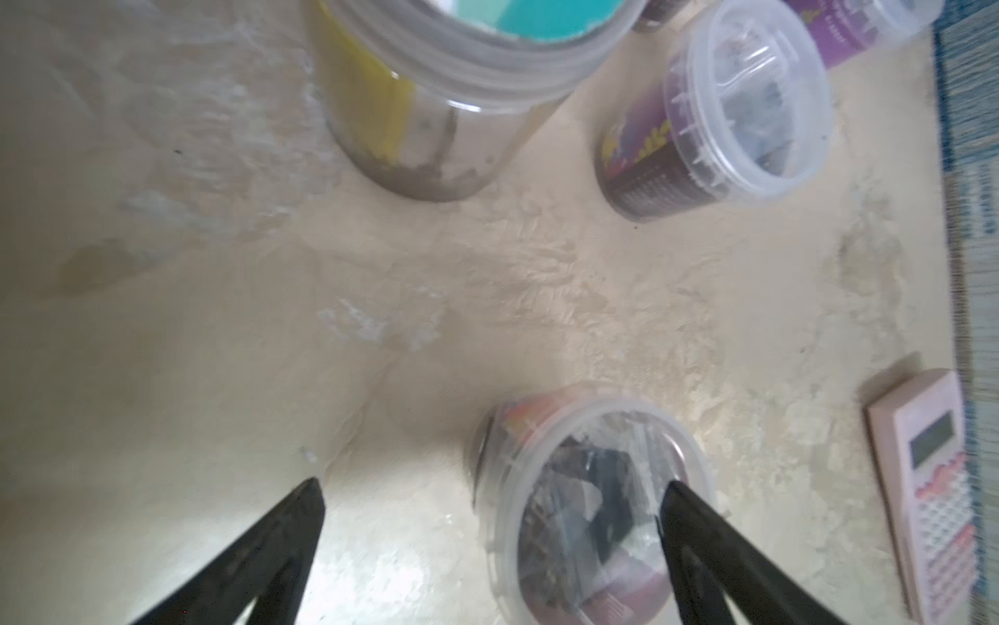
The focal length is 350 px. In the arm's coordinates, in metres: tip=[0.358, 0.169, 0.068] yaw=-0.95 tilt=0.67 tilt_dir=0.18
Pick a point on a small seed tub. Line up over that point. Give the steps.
Small seed tub: pixel (589, 503)
Spot straight below the gripper: (496, 509)
Offset right in the image ≈ 0.027 m
Offset up in the image ≈ 0.000 m
Image right, in the arm's axes = (cos(yaw), sin(yaw)) = (cos(-0.95), sin(-0.95)) = (0.582, -0.813)
Image up, in the arm's axes = (-sin(yaw), cos(yaw)) = (0.813, 0.582)
Move = offset right × image right + offset up × image up = 0.027 × (0.582, -0.813) + 0.000 × (0.813, 0.582) = (0.016, -0.022) m
New position = tip + move = (0.358, 0.169) + (0.016, -0.022) = (0.374, 0.147) m
Distance to move = √(0.016² + (-0.022)²) = 0.027 m
Lined up already (within 0.02 m)? 0.027 ≥ 0.02, so no
